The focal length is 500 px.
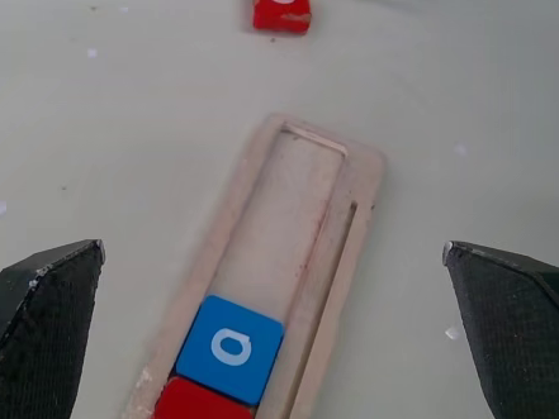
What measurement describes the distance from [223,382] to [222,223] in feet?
0.209

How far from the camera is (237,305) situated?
0.603 ft

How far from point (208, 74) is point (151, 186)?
70 mm

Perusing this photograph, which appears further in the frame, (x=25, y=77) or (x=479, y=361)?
(x=25, y=77)

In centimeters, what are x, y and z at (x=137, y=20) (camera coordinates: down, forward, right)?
(-9.5, 24.7, -7.1)

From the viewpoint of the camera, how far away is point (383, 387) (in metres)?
0.189

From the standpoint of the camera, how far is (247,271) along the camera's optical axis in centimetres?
19.8

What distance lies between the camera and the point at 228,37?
0.846 ft

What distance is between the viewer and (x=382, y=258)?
8.46 inches

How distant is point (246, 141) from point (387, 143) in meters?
0.068

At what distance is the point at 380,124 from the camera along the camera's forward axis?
9.90 inches

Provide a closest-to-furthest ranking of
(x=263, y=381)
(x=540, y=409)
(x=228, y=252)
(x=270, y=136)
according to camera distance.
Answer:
(x=540, y=409)
(x=263, y=381)
(x=228, y=252)
(x=270, y=136)

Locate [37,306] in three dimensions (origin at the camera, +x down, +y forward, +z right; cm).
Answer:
(1.4, 6.9, -3.5)

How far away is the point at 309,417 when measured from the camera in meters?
0.176

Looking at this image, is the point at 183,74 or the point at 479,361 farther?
the point at 183,74

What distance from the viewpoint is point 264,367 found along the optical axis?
17.6 cm

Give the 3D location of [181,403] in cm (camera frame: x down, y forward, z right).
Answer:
(6.5, 16.4, -3.3)

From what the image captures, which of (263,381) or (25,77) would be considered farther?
(25,77)

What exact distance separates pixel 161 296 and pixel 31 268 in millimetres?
116

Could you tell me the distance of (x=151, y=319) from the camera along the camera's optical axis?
18.2 cm

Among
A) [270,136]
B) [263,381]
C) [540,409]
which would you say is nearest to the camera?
[540,409]

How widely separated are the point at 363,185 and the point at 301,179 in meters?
0.028

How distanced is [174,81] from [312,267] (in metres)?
0.112
